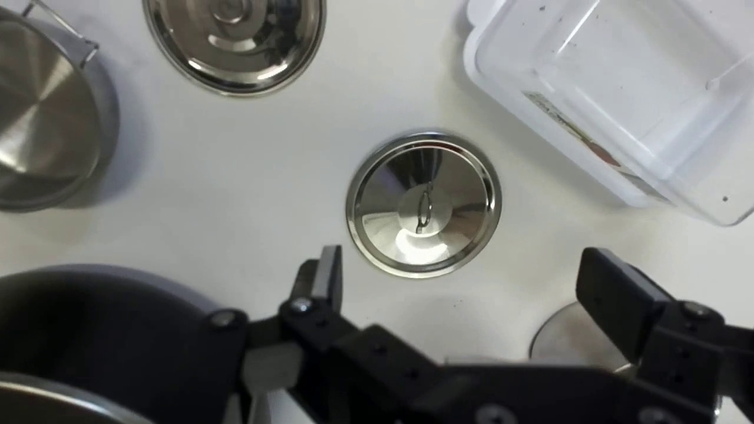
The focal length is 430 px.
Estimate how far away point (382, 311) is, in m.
0.309
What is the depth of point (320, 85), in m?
0.250
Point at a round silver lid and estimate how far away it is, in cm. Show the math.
Pixel: (422, 206)
Opposite edges: (368, 259), (477, 151)
Span in the image = sqrt((477 - 368)^2 + (259 - 151)^2) = 153 px
Physical span: about 10.1 cm
Distance = focal length * physical span / span in the image = 430 * 10.1 / 153 = 28.4 cm
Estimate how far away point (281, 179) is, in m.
0.270
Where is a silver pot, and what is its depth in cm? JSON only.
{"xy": [59, 99], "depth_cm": 24.0}
